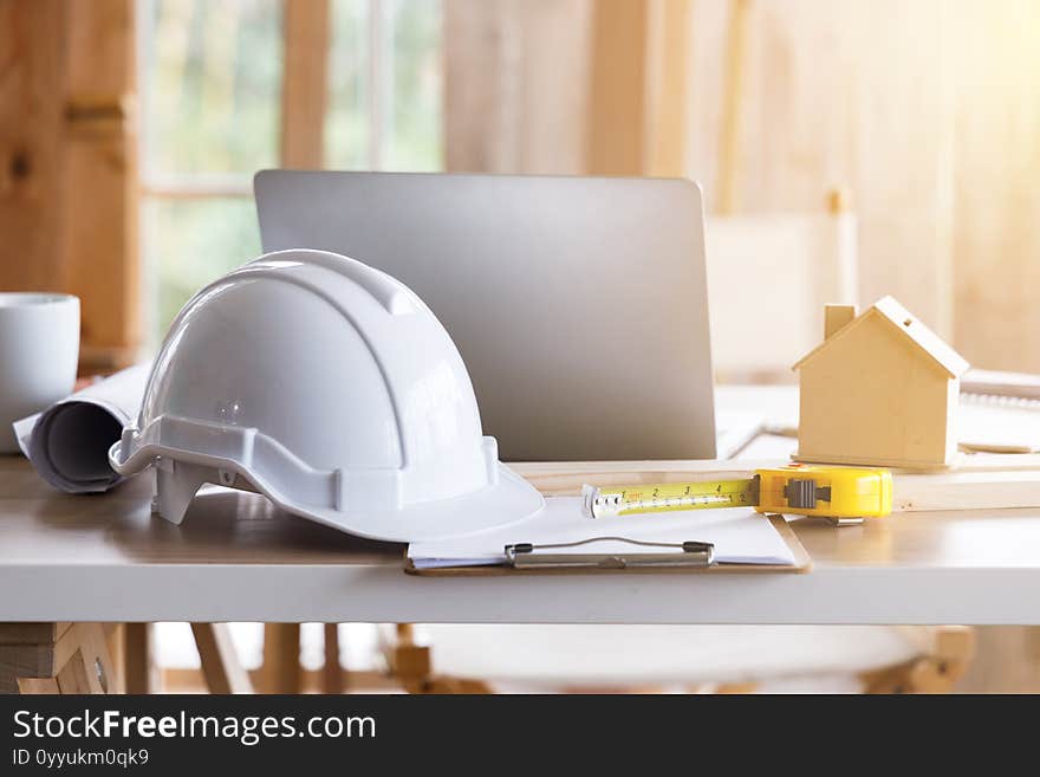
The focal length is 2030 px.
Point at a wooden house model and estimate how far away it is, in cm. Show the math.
Pixel: (878, 390)
Edges: (825, 310), (942, 466)
Apparent span = √((942 - 825)² + (466 - 310)²) = 195 px
Physical span ≈ 13.0 cm
Distance = focal length · physical span / apparent span = 2030 · 13.0 / 195 = 135.3 cm
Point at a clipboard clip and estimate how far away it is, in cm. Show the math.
Pixel: (609, 561)
Edges: (507, 556), (713, 554)
Apparent span = √((713 - 507)² + (556 - 554)²) = 206 px
Physical span ≈ 11.6 cm
Distance = focal length · physical span / apparent span = 2030 · 11.6 / 206 = 114.3 cm
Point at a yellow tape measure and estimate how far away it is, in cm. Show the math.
Pixel: (756, 494)
Edges: (584, 499), (891, 490)
Apparent span = √((891 - 584)² + (499 - 490)²) = 307 px
Physical span ≈ 19.2 cm
Distance = focal length · physical span / apparent span = 2030 · 19.2 / 307 = 127.0 cm
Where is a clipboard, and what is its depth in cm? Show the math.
Pixel: (631, 569)
Edges: (408, 572), (805, 555)
Apparent span = √((805 - 408)² + (572 - 555)²) = 397 px
Physical span ≈ 22.5 cm
Distance = focal length · physical span / apparent span = 2030 · 22.5 / 397 = 115.1 cm
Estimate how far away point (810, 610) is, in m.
1.15
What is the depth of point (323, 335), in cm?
120.4
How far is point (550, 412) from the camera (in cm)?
145.4
